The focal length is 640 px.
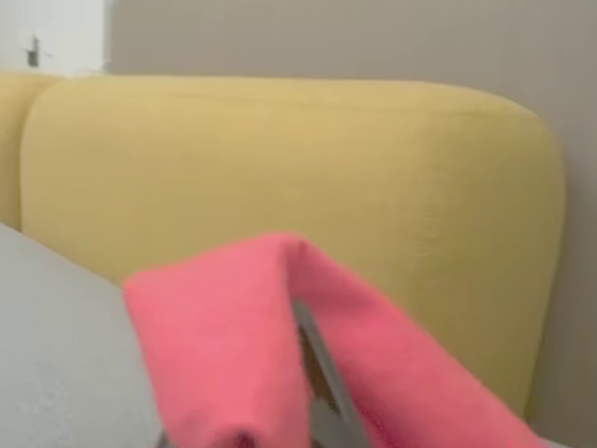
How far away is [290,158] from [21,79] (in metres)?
1.090

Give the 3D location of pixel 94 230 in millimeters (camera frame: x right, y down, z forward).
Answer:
(-380, 12, 1174)

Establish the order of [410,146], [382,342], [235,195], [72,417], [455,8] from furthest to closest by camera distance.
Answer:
[455,8] > [235,195] > [410,146] > [72,417] > [382,342]

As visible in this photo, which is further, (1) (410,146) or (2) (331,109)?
(2) (331,109)

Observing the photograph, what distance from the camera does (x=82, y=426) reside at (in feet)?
1.745

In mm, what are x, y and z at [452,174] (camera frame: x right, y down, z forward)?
(156, -49, 664)

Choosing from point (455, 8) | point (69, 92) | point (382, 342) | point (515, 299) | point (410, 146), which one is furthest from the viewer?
point (69, 92)

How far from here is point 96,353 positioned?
66.4 cm

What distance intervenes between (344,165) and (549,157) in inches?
10.05

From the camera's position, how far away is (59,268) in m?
1.009

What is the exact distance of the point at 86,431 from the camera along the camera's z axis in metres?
0.527

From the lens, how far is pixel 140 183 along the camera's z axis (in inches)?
40.87

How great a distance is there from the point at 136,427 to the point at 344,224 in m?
0.309

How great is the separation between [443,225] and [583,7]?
1.246 feet

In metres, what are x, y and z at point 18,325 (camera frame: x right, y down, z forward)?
(-0.319, 0.116, 0.705)

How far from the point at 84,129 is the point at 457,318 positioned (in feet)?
2.673

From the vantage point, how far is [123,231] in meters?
1.087

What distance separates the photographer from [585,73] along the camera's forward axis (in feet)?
2.723

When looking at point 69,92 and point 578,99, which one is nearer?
point 578,99

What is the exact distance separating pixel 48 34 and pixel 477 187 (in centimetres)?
176.5

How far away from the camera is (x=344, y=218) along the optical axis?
0.710 m

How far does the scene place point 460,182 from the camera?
2.188 feet

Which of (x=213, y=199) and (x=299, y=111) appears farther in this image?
(x=213, y=199)
